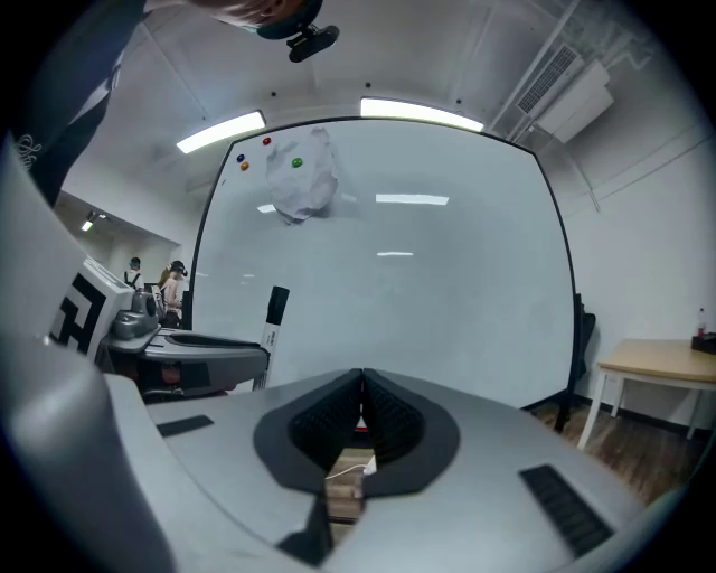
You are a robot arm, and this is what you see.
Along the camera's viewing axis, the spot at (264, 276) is 0.373 meters out.
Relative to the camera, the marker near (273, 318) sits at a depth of 0.160 meters.
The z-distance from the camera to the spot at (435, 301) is 0.345 meters.
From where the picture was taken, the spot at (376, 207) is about 0.378 meters away.
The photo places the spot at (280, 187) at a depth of 0.395 meters.
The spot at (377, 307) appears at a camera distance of 0.350 meters.
